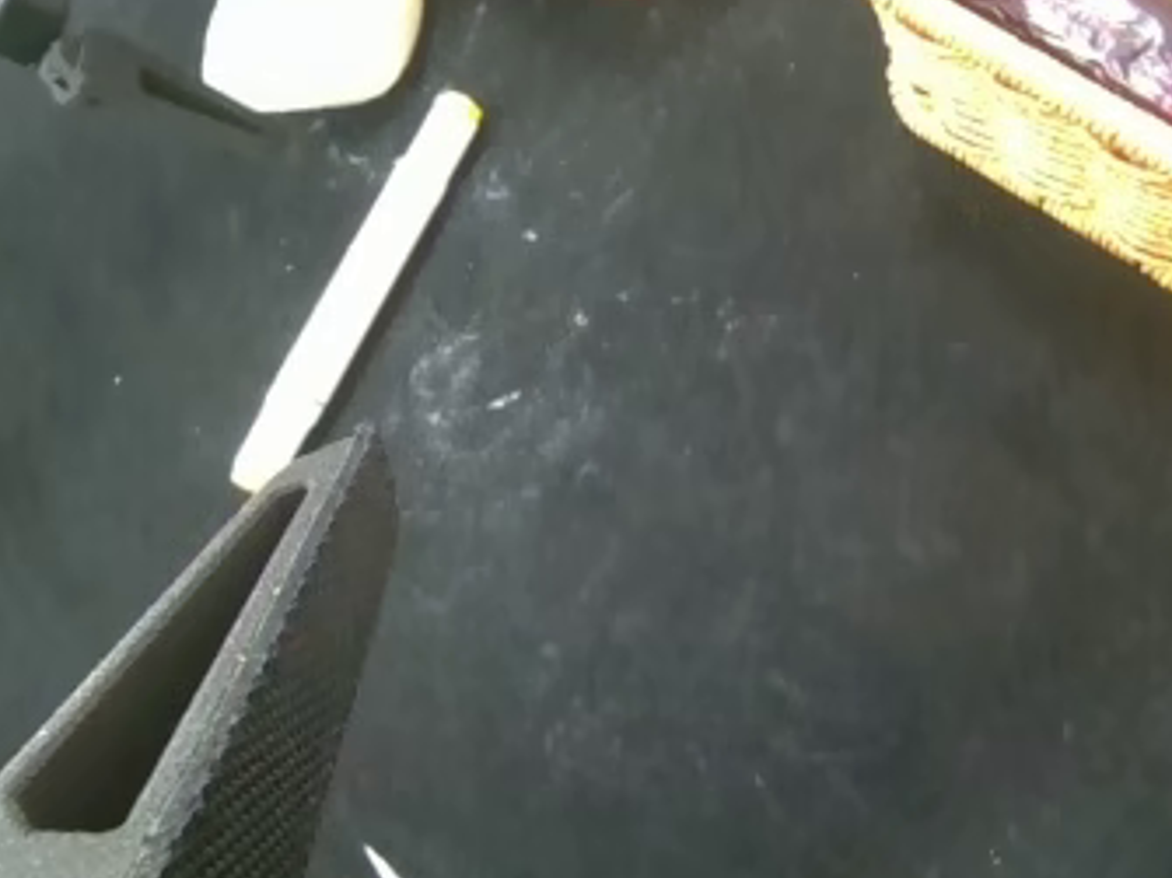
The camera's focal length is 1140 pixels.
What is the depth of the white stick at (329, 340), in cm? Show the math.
Actual size: about 15.4 cm
Edge pixels: (247, 487), (465, 99)
Size in the image = sqrt((465 - 247)^2 + (487 - 99)^2) = 445 px
Depth = focal length * actual size / size in the image = 1140 * 15.4 / 445 = 39.5 cm
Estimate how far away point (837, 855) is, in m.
0.30
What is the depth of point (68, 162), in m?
0.47
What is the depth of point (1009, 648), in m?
0.29
